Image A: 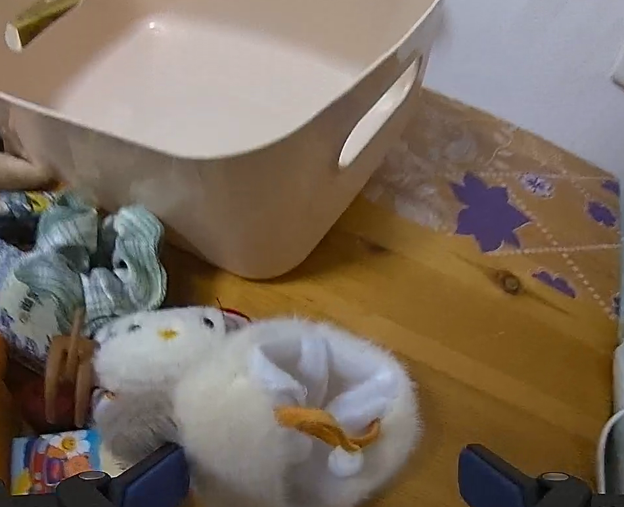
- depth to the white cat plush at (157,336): 0.183 m
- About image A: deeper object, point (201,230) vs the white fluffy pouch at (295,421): point (201,230)
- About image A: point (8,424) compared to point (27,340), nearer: point (8,424)
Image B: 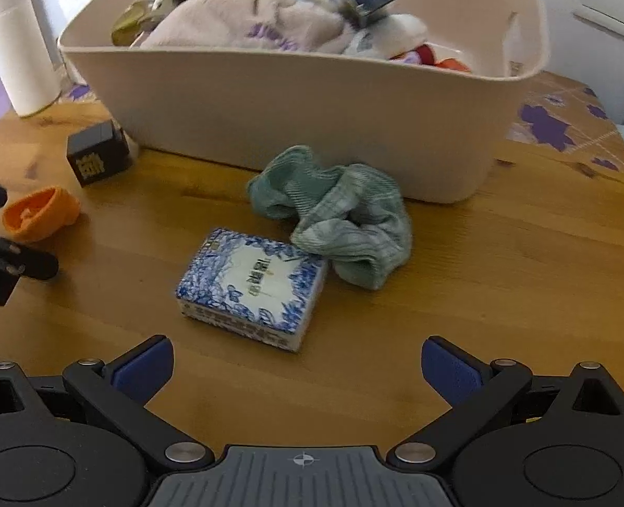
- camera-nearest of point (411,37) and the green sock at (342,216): the green sock at (342,216)
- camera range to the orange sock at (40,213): 0.206 m
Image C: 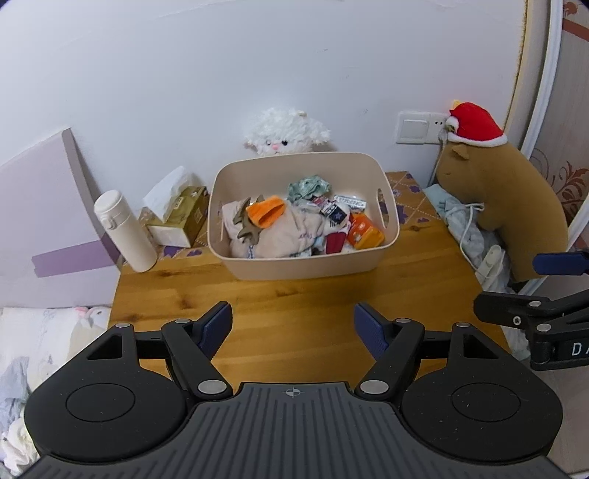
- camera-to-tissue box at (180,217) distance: 0.542 m
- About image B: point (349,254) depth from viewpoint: 0.180 m
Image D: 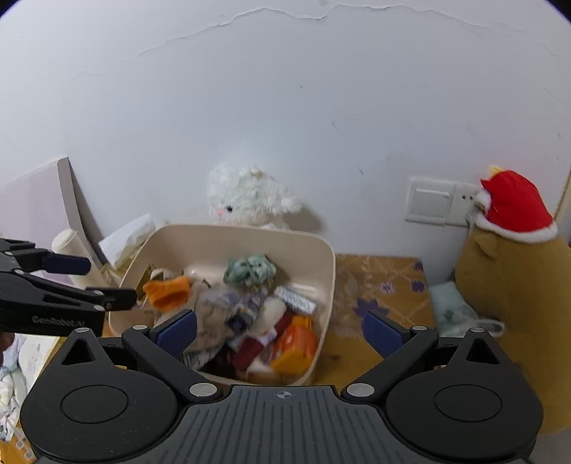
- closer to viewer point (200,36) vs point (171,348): point (171,348)
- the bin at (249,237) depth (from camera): 0.382 m
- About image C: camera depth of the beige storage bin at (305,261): 0.389 m
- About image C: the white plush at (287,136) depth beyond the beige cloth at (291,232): 0.072 m
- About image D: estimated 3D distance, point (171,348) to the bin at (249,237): 0.290 m
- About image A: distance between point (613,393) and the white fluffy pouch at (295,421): 0.207 m
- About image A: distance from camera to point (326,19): 0.324 m
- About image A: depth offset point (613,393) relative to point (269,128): -0.092 m
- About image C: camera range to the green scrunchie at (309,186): 0.491 m
